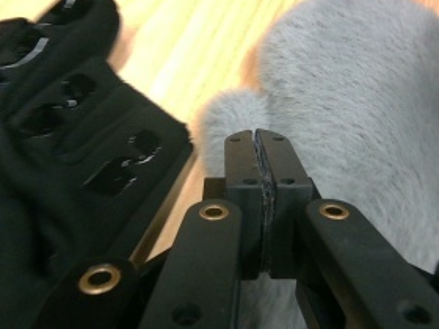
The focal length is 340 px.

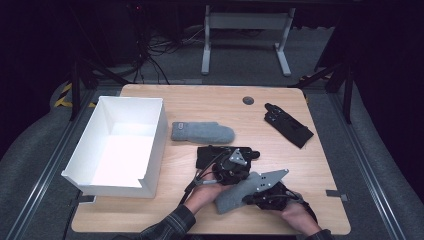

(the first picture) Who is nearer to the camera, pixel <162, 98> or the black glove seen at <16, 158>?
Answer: black glove seen at <16, 158>
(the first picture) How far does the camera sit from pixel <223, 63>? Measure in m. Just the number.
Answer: 0.164
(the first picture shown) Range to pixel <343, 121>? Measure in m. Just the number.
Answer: 0.132
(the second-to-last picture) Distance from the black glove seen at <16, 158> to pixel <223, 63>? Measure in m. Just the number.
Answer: 0.098
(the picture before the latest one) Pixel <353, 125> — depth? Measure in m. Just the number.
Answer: 0.130
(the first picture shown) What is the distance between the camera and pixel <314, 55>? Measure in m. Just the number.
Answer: 0.157
